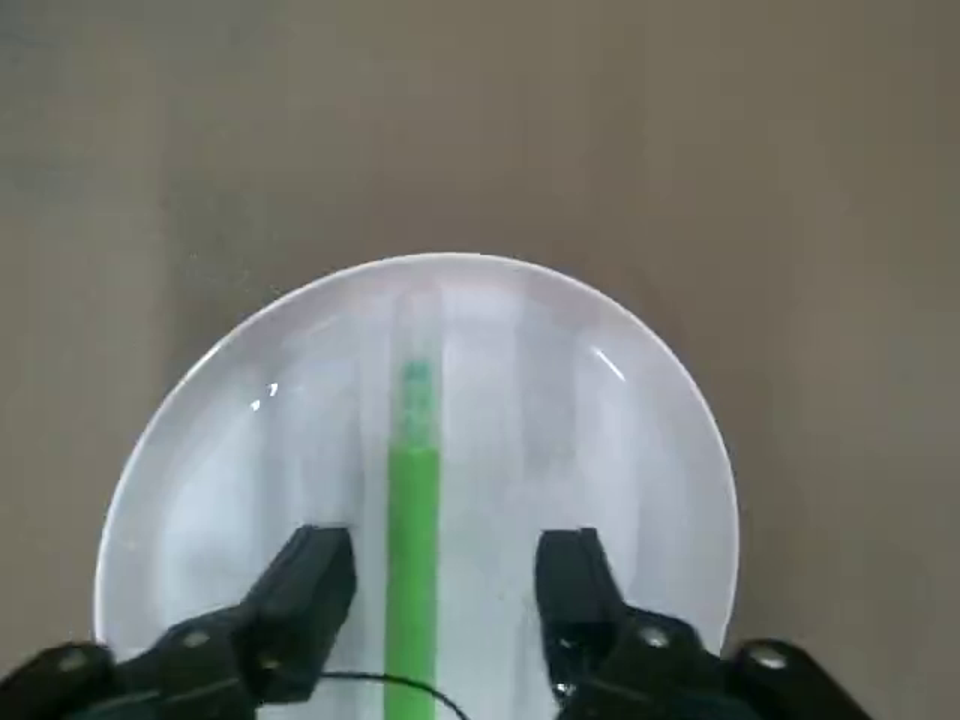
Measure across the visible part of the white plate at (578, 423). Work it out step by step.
Physical size ≈ 17.6 cm
Edge pixels: (147, 428), (736, 531)
Apparent size = √((736 - 147)² + (531 - 428)²) = 598 px
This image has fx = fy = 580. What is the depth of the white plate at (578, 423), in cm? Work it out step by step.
Distance = focal length · physical size / apparent size = 580 · 17.6 / 598 = 17.1 cm
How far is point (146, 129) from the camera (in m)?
0.158
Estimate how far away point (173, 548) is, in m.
0.155
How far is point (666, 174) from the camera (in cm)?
19.4
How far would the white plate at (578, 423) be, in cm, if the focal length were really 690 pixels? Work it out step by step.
Distance = focal length · physical size / apparent size = 690 · 17.6 / 598 = 20.3 cm
